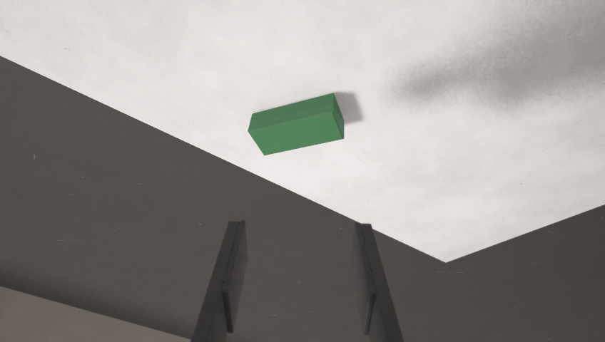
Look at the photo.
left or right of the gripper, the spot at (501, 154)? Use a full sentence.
Relative to the gripper, the spot at (501, 154) is on the right.
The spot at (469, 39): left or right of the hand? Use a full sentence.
Compared with the jaws, the spot at (469, 39) is off to the right.
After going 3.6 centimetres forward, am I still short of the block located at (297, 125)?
Yes.
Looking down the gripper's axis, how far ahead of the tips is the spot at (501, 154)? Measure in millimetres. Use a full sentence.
Measured along the approach axis, the fingertips are short of the spot at (501, 154) by 97 millimetres.
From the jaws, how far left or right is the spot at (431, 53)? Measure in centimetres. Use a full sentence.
The left-right offset of the spot at (431, 53) with respect to the end effector is 6.7 centimetres to the right.
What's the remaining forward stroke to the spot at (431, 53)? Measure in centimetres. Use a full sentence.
The forward distance from the fingertips along the approach axis to the spot at (431, 53) is 7.5 centimetres.
